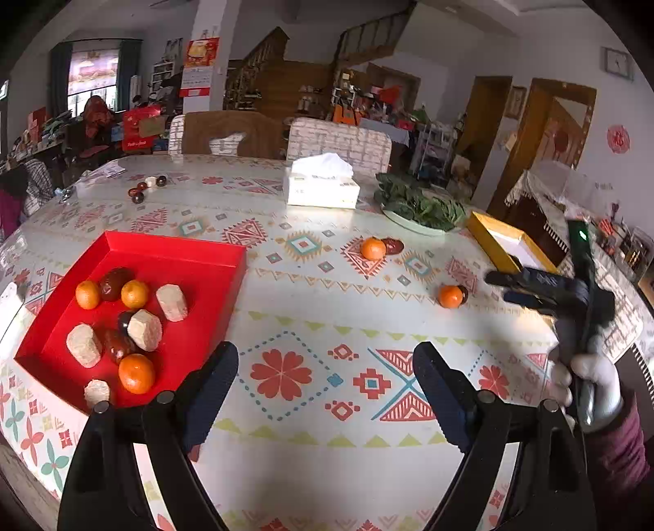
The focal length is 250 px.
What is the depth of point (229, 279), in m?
0.286
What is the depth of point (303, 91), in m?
3.108
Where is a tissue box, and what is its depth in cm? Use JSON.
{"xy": [305, 190], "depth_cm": 44.5}
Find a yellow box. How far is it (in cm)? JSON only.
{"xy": [482, 225], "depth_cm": 50.8}
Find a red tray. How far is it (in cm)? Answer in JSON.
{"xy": [207, 270], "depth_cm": 29.0}
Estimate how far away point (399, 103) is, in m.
2.535
